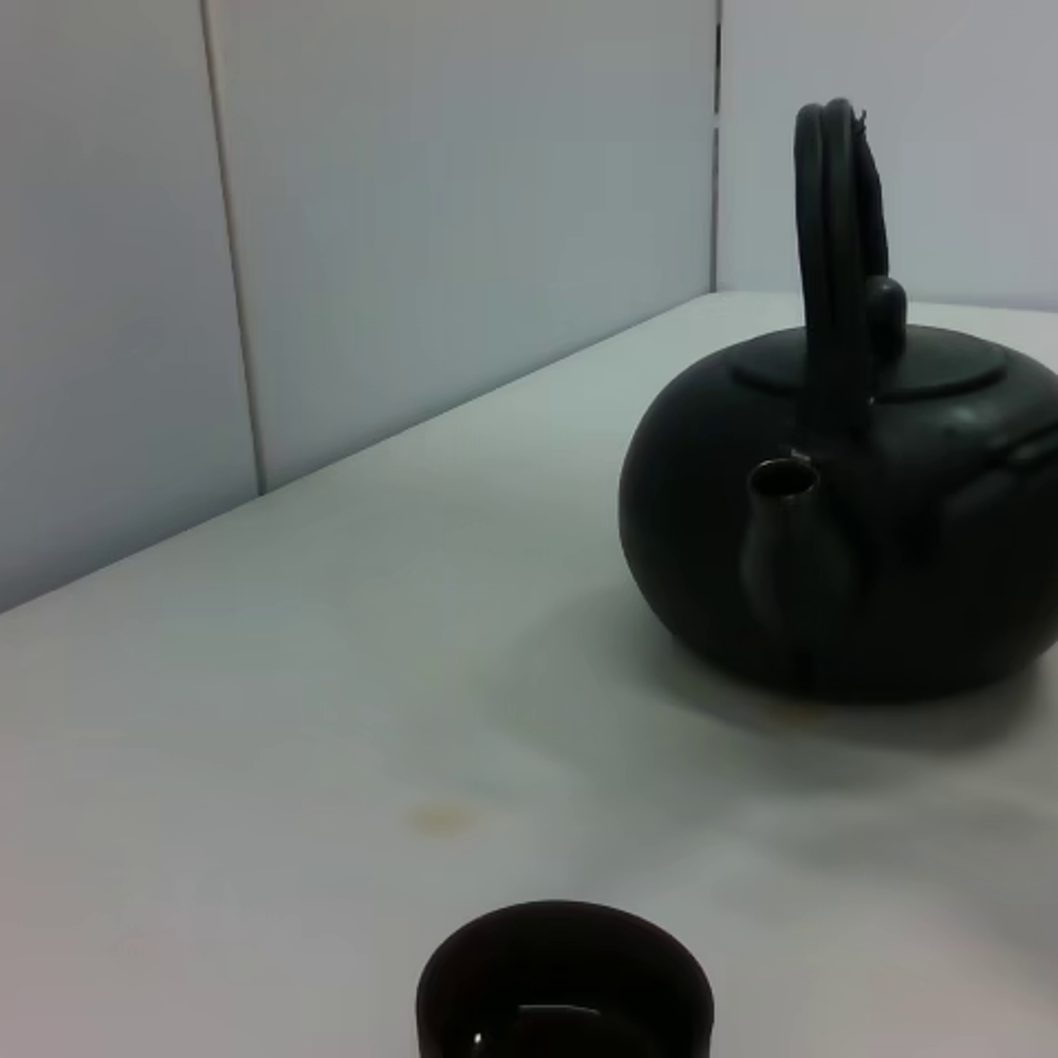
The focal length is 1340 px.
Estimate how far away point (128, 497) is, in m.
0.515
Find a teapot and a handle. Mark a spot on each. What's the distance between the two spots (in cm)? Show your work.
Teapot: pixel (867, 501), depth ≈ 33.5 cm
Handle: pixel (843, 236), depth ≈ 34.2 cm
Gap in the image plane ≈ 6.7 cm
Depth gap = 34.2 − 33.5 = 0.7 cm
Total distance = √(gap in the image plane² + depth gap²) = √(6.7² + 0.7²) = 6.7 cm
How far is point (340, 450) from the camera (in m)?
0.601
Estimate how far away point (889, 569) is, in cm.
33.7
